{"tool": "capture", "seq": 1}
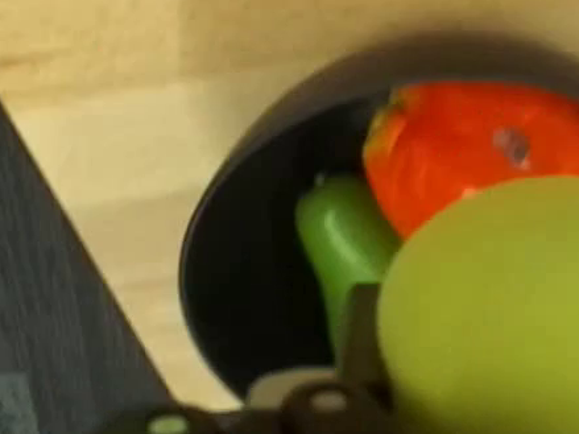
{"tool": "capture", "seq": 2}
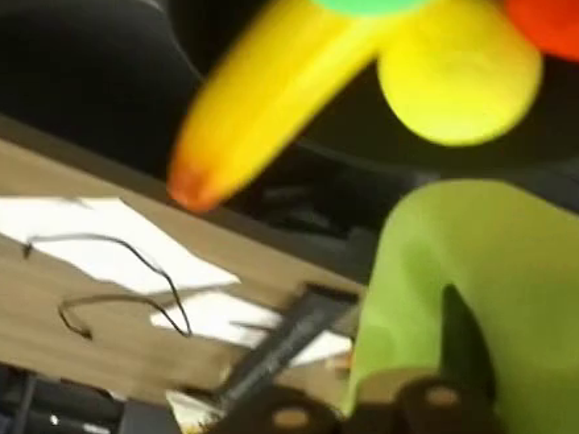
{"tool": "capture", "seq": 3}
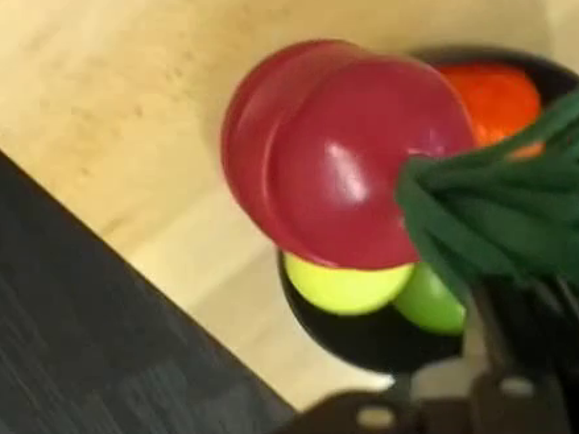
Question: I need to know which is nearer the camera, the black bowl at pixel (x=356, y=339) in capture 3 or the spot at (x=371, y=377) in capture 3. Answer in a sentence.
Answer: Of the two, the black bowl at pixel (x=356, y=339) in capture 3 and the spot at (x=371, y=377) in capture 3, the one nearest the camera is the black bowl at pixel (x=356, y=339) in capture 3.

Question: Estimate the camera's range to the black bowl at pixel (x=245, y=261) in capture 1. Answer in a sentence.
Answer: Measured from the camera, the black bowl at pixel (x=245, y=261) in capture 1 is 0.306 metres away.

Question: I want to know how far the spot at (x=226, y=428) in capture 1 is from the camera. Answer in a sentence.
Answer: The camera depth at the spot at (x=226, y=428) in capture 1 is 0.121 metres.

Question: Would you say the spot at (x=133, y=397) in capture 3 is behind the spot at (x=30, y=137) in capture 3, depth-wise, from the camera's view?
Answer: Yes

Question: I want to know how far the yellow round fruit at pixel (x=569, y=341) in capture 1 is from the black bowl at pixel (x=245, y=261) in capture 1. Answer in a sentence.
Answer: The real-world distance between the yellow round fruit at pixel (x=569, y=341) in capture 1 and the black bowl at pixel (x=245, y=261) in capture 1 is approximately 0.192 metres.

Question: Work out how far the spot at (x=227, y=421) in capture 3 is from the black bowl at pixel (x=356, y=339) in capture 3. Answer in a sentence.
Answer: Taking depth into account, the spot at (x=227, y=421) in capture 3 and the black bowl at pixel (x=356, y=339) in capture 3 are 1.045 metres apart.

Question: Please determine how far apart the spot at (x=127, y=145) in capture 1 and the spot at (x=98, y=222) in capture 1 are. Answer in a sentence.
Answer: The distance from the spot at (x=127, y=145) in capture 1 to the spot at (x=98, y=222) in capture 1 is 0.035 metres.

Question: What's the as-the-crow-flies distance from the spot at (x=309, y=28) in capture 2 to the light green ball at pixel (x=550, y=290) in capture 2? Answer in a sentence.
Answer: Measured point to point, the spot at (x=309, y=28) in capture 2 and the light green ball at pixel (x=550, y=290) in capture 2 are 0.186 metres apart.

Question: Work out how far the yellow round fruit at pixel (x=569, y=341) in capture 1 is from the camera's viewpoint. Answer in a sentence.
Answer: The distance between the lens and the yellow round fruit at pixel (x=569, y=341) in capture 1 is 0.121 metres.

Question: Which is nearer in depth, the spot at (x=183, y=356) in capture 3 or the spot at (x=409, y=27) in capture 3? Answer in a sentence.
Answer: Of the two, the spot at (x=183, y=356) in capture 3 and the spot at (x=409, y=27) in capture 3, the one nearest the camera is the spot at (x=409, y=27) in capture 3.

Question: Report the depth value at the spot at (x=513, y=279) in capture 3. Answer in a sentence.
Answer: The spot at (x=513, y=279) in capture 3 has a depth from the camera of 0.164 metres.

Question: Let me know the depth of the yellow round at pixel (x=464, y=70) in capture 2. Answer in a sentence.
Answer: Seen from the camera, the yellow round at pixel (x=464, y=70) in capture 2 lies at a depth of 0.342 metres.

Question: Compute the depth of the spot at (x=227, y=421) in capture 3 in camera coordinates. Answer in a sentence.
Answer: The distance between the lens and the spot at (x=227, y=421) in capture 3 is 1.454 metres.

